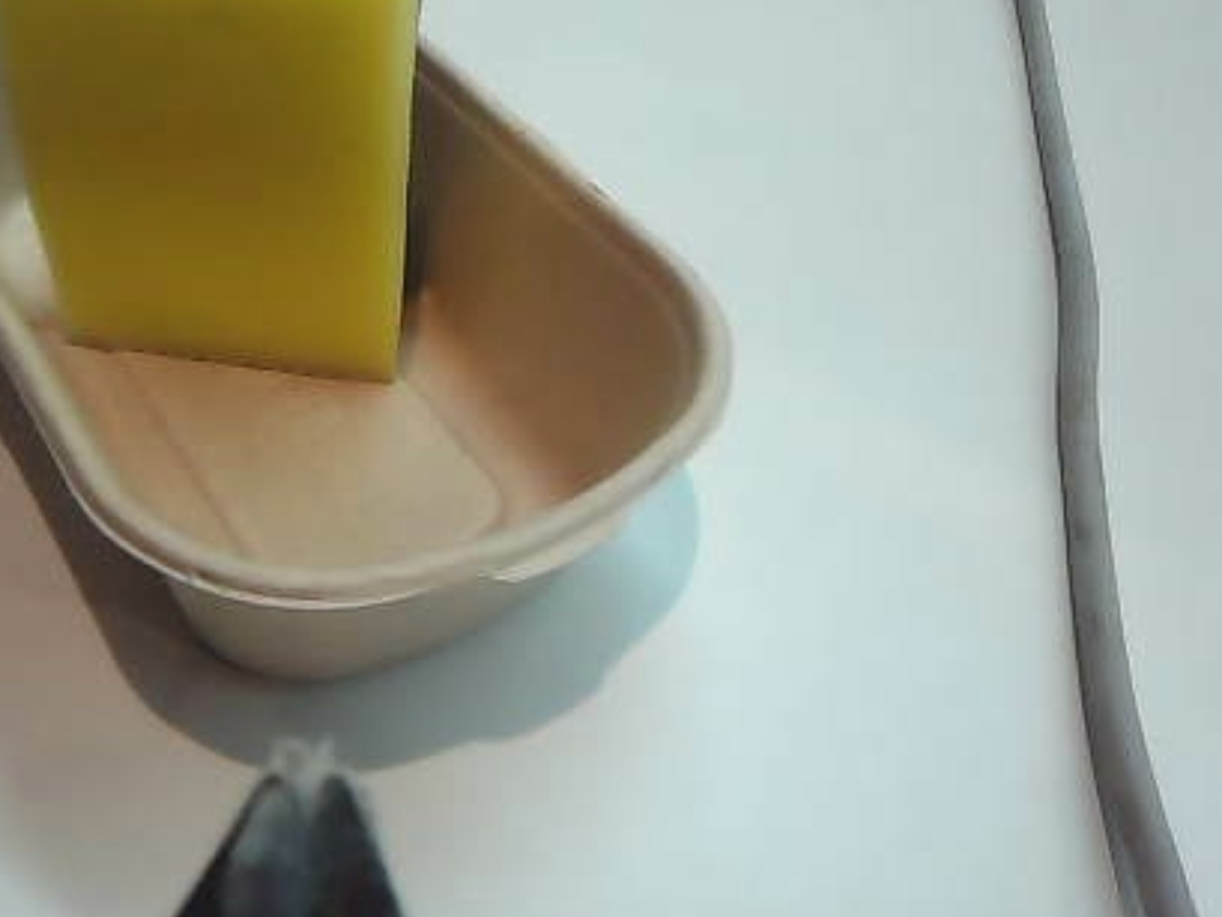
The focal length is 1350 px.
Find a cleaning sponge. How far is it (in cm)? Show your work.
Location: (204, 7)
Endpoints: (7, 87), (406, 111)
Span in pixels = sqrt((406 - 7)^2 + (111 - 87)^2) = 400 px
True span: about 6.9 cm
Depth = focal length * true span / span in pixels = 1350 * 6.9 / 400 = 23.3 cm
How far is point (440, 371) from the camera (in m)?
0.28
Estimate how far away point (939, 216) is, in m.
0.34
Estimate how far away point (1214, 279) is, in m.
0.33
